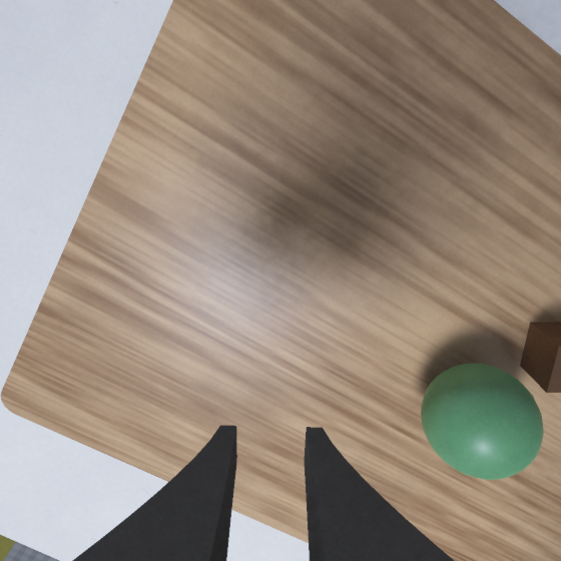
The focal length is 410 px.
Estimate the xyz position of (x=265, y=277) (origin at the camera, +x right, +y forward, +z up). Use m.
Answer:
(-0.008, 0.224, 0.001)

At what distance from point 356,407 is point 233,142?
173 mm

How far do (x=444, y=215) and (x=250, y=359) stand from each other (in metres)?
0.135

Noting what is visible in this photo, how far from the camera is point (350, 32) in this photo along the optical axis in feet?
0.595

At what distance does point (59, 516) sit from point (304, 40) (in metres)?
0.344

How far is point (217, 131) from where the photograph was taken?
19.7cm

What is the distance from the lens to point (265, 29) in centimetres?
18.1

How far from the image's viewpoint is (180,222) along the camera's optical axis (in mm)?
213

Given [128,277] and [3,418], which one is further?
[3,418]

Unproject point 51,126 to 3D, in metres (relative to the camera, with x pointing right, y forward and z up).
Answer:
(-0.111, 0.197, 0.075)

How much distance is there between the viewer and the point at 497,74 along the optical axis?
187 mm

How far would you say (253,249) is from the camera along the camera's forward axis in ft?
0.716

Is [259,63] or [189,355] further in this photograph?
[189,355]

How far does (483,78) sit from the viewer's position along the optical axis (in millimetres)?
188

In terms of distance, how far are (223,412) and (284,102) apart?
0.184m

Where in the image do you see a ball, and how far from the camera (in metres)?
(482, 421), 0.195 metres

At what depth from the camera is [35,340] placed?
23.9 centimetres

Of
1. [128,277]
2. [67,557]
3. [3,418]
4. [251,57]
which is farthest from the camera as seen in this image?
[67,557]
